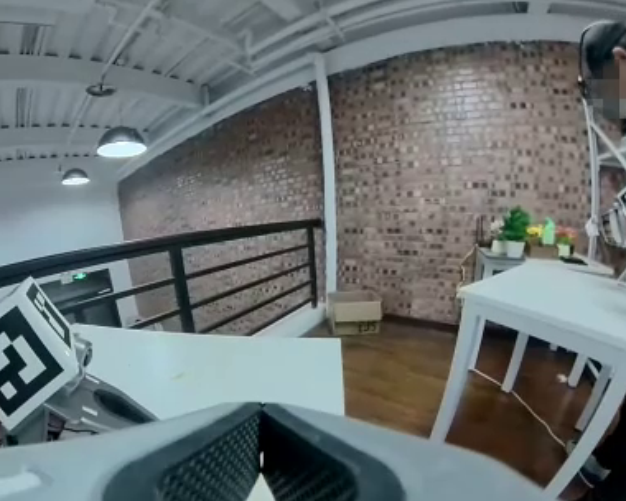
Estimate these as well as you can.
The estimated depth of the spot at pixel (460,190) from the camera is 1844 millimeters.
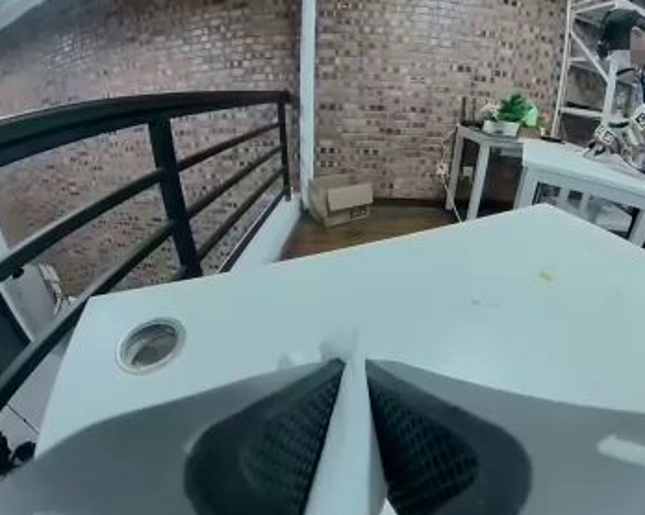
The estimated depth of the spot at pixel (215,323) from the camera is 254 millimeters.
